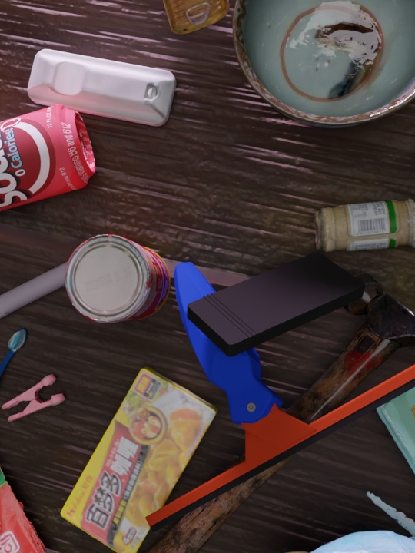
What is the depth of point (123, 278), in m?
0.543
